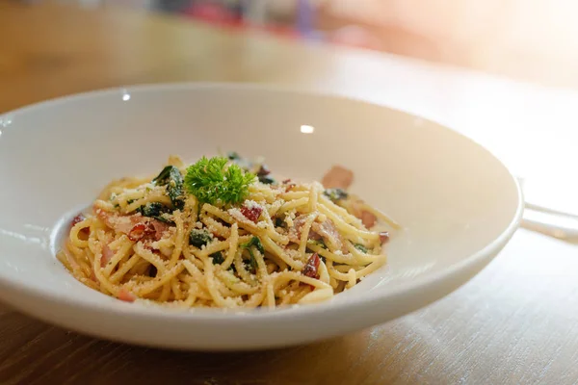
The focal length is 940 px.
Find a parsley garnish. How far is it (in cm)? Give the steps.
Location: (218, 181)
Opposite edges: (185, 176), (249, 185)
Apparent span = √((249 − 185)² + (185 − 176)²) = 65 px
True span ≈ 2.9 cm
Distance = focal length × true span ÷ apparent span = 940 × 2.9 ÷ 65 = 41.9 cm
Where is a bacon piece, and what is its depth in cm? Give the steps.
Location: (133, 224)
Opposite edges: (94, 213), (165, 231)
Apparent span = √((165 − 94)² + (231 − 213)²) = 73 px
True span ≈ 3.3 cm
Distance = focal length × true span ÷ apparent span = 940 × 3.3 ÷ 73 = 42.5 cm
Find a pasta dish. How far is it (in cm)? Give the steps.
Location: (225, 237)
Opposite edges: (66, 240), (396, 225)
Apparent span = √((396 − 66)² + (240 − 225)²) = 330 px
True span ≈ 15.1 cm
Distance = focal length × true span ÷ apparent span = 940 × 15.1 ÷ 330 = 43.0 cm
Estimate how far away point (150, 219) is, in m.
0.43
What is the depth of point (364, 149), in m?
0.52
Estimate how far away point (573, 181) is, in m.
0.57
